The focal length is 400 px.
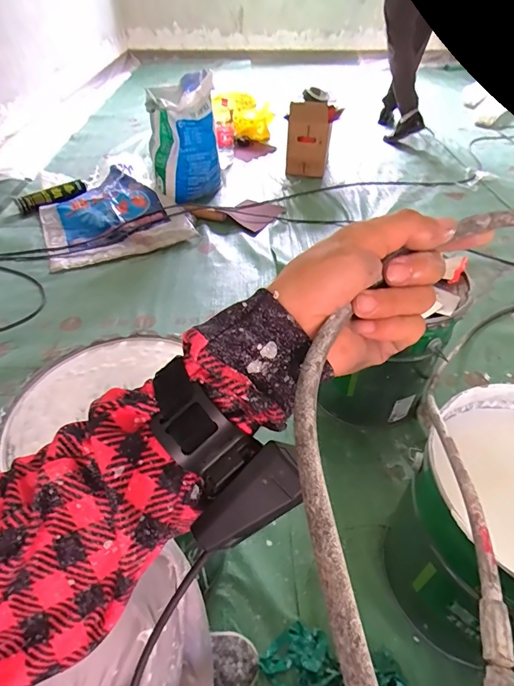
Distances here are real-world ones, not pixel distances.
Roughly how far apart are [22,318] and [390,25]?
2.171 m

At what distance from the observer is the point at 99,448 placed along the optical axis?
20.4 cm

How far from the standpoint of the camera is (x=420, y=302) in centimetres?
23.4

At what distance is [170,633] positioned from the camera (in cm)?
31.5

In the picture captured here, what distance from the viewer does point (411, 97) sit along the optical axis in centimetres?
211.3

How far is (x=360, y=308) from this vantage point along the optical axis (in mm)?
223

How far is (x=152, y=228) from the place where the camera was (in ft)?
5.030

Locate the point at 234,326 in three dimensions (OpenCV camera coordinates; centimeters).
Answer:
(-1.2, -0.9, 21.7)

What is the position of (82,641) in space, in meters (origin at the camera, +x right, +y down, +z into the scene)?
(-0.091, 0.155, 0.209)

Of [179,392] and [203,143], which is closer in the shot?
[179,392]

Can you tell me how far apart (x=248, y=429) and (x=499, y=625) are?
0.222m

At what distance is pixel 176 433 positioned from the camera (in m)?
0.213

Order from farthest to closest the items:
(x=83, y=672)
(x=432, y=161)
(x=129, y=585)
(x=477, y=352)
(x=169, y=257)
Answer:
(x=432, y=161), (x=169, y=257), (x=477, y=352), (x=83, y=672), (x=129, y=585)

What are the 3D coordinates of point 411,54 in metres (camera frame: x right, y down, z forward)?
(0.803, -1.499, 2.090)

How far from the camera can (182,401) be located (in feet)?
0.714

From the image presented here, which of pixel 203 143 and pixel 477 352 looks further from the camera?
pixel 203 143

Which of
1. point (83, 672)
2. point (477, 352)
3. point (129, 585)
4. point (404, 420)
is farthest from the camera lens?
point (477, 352)

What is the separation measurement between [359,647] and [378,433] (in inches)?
32.36

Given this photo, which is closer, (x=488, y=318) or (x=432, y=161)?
(x=488, y=318)

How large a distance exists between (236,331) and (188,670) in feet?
1.363

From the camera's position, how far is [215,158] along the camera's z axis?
5.730 ft

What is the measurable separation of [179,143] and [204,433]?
5.413 feet
